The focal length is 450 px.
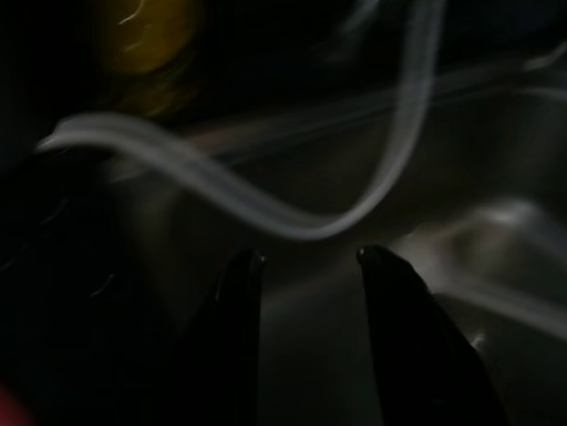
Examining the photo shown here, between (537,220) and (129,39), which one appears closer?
(129,39)

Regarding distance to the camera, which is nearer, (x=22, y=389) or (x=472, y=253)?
(x=22, y=389)

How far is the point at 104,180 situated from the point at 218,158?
0.287ft

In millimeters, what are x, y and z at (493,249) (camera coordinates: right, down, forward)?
(235, 40, 510)

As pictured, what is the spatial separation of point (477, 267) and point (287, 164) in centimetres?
26.5

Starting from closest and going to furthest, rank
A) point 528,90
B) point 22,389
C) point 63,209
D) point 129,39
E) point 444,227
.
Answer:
1. point 22,389
2. point 63,209
3. point 129,39
4. point 528,90
5. point 444,227

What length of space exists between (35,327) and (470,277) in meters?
0.43

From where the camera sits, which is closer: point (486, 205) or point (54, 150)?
point (54, 150)

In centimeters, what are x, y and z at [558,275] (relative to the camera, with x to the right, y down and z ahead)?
(28.9, 6.6, 47.8)

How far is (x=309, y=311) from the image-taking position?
44.9 cm

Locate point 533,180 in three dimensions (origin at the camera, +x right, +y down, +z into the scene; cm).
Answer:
(27.4, -3.6, 49.7)

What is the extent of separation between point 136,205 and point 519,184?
0.42 meters

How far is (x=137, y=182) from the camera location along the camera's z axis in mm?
301

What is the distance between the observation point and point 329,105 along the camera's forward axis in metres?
0.39

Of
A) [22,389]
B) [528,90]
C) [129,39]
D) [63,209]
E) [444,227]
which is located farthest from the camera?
[444,227]

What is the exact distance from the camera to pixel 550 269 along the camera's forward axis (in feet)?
1.59

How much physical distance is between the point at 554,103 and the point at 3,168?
18.89 inches

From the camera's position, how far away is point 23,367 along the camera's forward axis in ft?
0.58

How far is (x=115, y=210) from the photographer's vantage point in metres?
0.28

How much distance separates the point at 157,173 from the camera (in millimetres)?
308

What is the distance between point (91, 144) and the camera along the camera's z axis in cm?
28.8

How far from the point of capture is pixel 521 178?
50.3cm
